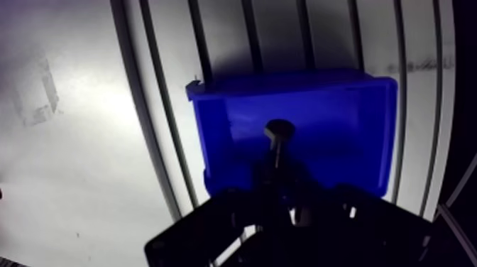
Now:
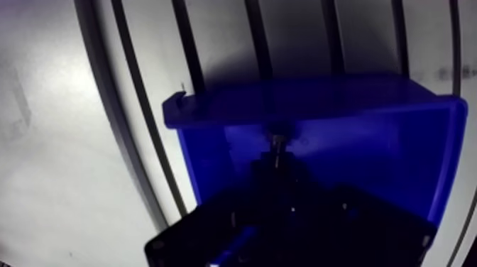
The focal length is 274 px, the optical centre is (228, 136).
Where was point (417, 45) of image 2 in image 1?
[370, 47]
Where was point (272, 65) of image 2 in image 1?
[263, 62]
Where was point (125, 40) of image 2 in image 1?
[151, 41]
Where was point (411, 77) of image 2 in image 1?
[365, 71]
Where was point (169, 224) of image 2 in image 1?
[175, 196]
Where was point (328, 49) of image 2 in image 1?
[303, 51]
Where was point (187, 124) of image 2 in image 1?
[210, 94]
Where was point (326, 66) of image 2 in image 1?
[302, 63]
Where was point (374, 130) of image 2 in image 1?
[339, 110]
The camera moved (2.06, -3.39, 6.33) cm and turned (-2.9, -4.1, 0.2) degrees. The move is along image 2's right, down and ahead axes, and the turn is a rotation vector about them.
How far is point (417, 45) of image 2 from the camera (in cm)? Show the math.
Match in image 1: (370, 47)
Lens distortion: too large to triangulate
Estimated depth: about 14.9 cm
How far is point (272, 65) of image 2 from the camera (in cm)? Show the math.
Match in image 1: (263, 62)
Lens distortion: small
With the camera's turn undone = (263, 62) rotated by (2.9, 4.1, -0.2) degrees = (284, 46)
Parallax in y = 46 - 65 = -19 px
Pixels from centre = 46 - 136 = -90 px
Depth = (focal length * move down - pixels from centre * move ahead) / parallax = (274 * (-3.39) - (-90) * 6.33) / (-19) = (-928.86 - (-569.7)) / (-19) = -359.16 / (-19) = 18.9 cm
